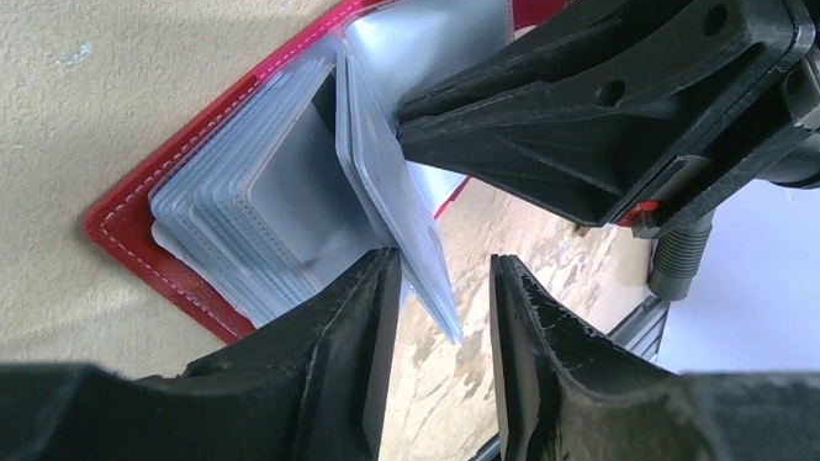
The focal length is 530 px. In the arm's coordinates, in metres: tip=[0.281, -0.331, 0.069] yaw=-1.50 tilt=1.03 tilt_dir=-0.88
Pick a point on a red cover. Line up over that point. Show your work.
Red cover: at (116, 226)
Where the gripper would land: (416, 251)
Offset right in the image ≈ -0.060 m
Offset up in the image ≈ 0.017 m
Image right, in the arm's axes = (cos(yaw), sin(yaw)) = (cos(-1.50), sin(-1.50)) = (0.071, -0.997)
Image up, in the arm's axes = (-sin(yaw), cos(yaw)) = (0.997, 0.071)
Move = offset right × image right + offset up × image up = -0.060 × (0.071, -0.997) + 0.017 × (0.997, 0.071) = (0.013, 0.061) m
New position = tip + move = (0.281, -0.331) + (0.013, 0.061) = (0.294, -0.270) m
Length of the move = √(0.013² + 0.061²) = 0.062 m
Lined up already (within 0.02 m)? 0.062 ≥ 0.02, so no
